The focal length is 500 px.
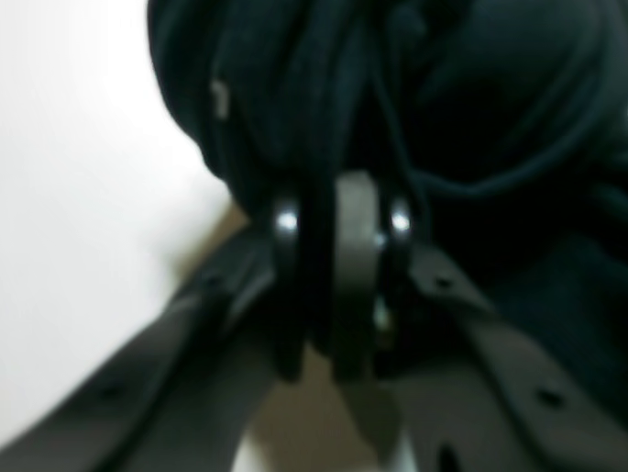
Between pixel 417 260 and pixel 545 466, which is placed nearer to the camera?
pixel 545 466

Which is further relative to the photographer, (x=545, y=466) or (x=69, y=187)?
(x=69, y=187)

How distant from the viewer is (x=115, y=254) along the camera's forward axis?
18.4 centimetres

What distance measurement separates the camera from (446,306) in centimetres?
7.8

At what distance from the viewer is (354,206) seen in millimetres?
94

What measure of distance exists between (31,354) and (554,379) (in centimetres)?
17.0

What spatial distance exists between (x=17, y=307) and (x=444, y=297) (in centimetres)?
16.0

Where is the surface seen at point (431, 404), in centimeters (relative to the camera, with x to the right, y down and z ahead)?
(2.0, 2.9, 8.4)

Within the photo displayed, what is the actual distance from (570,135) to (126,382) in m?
0.11

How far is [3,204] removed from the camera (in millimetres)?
190

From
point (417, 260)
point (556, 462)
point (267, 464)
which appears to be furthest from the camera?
point (267, 464)

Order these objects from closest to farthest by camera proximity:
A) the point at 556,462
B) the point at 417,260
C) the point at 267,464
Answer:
the point at 556,462 → the point at 417,260 → the point at 267,464

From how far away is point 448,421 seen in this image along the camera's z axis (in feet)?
0.25

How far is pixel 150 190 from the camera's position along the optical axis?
19.1 cm

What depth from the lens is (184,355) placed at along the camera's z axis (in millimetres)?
68

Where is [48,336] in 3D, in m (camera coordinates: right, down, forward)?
(-0.092, 0.035, 0.176)

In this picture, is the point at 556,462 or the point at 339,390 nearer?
the point at 556,462

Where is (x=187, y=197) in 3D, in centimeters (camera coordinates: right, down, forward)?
(-4.8, -1.4, 19.0)

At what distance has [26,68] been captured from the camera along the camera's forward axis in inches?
8.15

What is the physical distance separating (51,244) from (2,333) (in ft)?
0.11

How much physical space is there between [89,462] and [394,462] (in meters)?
0.13

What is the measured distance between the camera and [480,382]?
66 millimetres

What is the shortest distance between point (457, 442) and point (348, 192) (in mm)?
47
